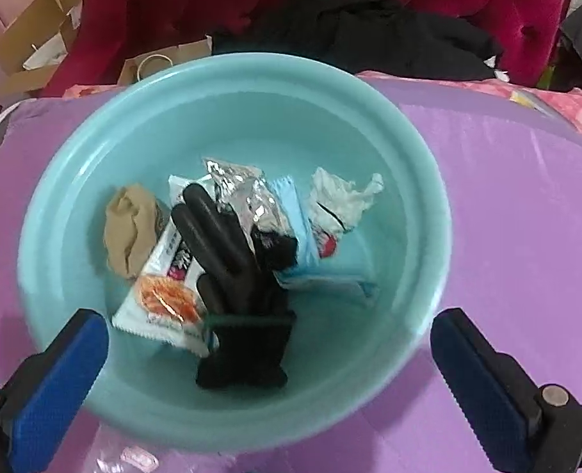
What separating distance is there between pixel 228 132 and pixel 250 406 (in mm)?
213

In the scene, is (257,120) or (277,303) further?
(257,120)

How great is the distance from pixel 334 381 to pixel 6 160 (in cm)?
42.9

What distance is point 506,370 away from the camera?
0.260 feet

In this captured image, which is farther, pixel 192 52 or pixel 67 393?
pixel 192 52

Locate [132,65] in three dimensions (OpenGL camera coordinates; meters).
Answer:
(-0.386, 0.412, -0.840)

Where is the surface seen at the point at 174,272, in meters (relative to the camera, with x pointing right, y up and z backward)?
(-0.083, -0.027, -0.273)

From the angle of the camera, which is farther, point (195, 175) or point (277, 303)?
point (195, 175)

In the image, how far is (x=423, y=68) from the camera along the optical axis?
2.235 ft

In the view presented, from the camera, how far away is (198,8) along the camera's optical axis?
0.831 m

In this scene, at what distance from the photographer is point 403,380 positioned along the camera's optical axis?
25.3cm

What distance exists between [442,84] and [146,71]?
71.4 centimetres

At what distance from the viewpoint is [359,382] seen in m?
0.173

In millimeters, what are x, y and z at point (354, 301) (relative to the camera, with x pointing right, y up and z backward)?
(42, -43, -255)

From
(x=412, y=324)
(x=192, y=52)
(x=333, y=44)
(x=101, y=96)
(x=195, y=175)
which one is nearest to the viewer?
(x=412, y=324)

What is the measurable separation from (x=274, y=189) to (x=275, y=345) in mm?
103

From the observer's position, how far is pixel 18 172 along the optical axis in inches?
14.18

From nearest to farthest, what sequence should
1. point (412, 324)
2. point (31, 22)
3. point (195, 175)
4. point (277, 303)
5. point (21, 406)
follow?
point (21, 406) < point (412, 324) < point (277, 303) < point (195, 175) < point (31, 22)

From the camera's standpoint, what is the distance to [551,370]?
0.774 feet

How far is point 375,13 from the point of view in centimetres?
65.2

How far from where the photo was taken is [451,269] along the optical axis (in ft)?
0.935

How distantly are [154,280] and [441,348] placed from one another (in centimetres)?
20.7

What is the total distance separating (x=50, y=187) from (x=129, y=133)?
3.04 inches
